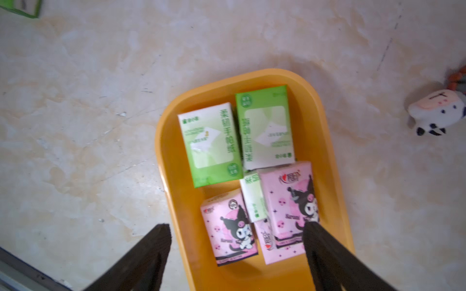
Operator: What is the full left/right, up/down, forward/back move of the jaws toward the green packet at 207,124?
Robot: left by 2.6 centimeters; up by 3.2 centimeters; forward by 8.9 centimeters
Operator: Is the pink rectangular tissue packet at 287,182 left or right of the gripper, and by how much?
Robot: right by 5.2 centimeters
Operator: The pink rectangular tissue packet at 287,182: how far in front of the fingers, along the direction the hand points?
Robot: ~6.7 centimeters
